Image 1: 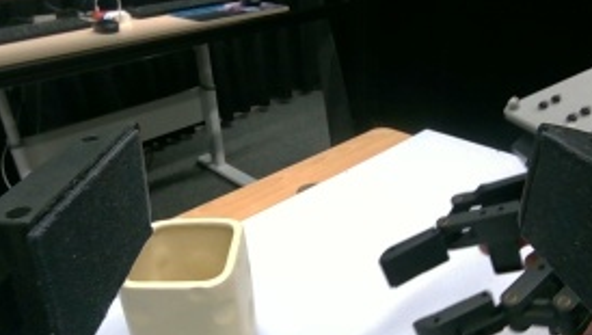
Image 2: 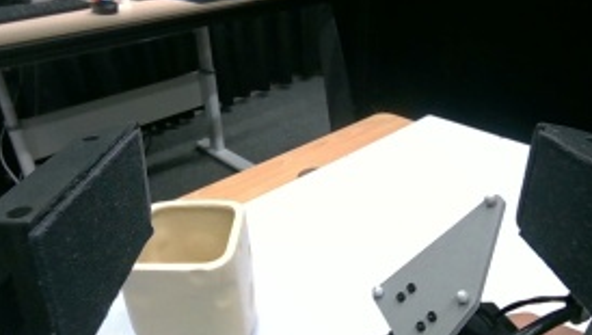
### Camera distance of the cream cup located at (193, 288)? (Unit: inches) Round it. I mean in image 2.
approximately 12 in

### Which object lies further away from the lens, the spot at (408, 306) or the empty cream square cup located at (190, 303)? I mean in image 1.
the spot at (408, 306)

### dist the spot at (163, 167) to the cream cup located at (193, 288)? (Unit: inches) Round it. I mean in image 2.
approximately 74 in

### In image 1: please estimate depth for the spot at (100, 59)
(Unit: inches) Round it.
approximately 44 in

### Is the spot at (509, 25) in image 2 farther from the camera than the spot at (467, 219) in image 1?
yes

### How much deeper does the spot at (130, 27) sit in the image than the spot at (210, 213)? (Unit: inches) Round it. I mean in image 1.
approximately 32 in

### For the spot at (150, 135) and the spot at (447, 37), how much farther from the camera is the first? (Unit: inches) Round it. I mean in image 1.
approximately 16 in

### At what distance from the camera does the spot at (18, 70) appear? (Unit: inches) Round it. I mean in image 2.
approximately 68 in

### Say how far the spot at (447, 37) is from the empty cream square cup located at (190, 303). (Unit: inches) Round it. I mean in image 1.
approximately 56 in

